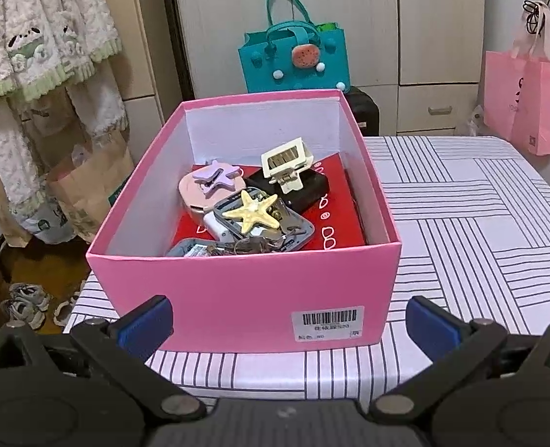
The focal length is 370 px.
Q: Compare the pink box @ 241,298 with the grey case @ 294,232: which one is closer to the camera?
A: The pink box.
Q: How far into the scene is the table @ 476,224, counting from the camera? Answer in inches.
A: The table @ 476,224 sits about 14.8 inches away.
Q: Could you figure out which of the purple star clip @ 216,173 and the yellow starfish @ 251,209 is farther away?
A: The farther one is the purple star clip.
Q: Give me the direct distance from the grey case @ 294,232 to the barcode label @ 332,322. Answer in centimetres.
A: 11.2 centimetres or so.
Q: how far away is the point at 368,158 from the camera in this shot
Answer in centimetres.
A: It's about 29.5 centimetres away.
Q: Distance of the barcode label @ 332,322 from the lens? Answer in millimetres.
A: That's 249 millimetres.
